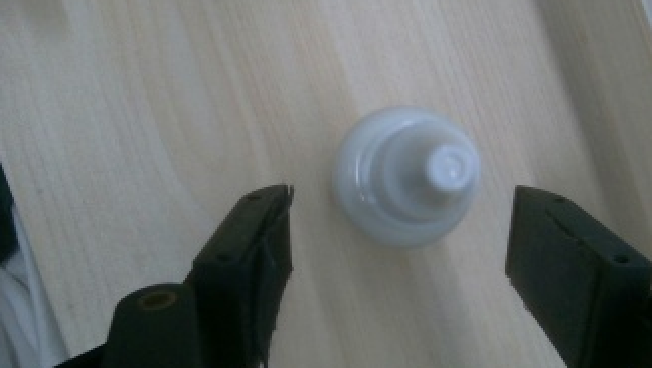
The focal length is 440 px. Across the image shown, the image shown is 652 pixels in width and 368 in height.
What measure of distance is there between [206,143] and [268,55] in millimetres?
35

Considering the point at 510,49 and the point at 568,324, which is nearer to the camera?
the point at 568,324

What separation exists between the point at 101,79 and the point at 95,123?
0.014m

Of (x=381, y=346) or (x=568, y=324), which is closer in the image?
(x=568, y=324)

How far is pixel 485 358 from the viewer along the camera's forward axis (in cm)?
13.9

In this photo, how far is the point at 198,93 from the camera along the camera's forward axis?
14.3 cm

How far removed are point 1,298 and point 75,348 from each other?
31 mm

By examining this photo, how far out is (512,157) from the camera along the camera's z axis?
0.139 meters

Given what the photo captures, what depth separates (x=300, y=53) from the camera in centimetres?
14.2

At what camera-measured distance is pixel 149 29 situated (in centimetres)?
14.4

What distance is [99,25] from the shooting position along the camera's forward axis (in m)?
0.144

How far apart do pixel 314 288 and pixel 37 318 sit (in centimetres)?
9.2

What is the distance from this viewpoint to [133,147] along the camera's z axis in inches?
5.67

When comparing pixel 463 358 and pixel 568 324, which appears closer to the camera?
pixel 568 324

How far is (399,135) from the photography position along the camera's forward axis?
140 millimetres

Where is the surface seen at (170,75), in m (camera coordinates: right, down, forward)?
(-0.049, -0.035, 0.144)

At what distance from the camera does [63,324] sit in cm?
14.4

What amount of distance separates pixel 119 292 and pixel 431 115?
4.53 inches

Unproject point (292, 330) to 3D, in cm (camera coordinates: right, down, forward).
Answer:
(-1.0, 4.7, 14.1)

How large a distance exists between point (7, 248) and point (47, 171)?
29 millimetres

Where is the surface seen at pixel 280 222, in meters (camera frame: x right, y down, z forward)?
(-0.009, 0.008, 0.091)
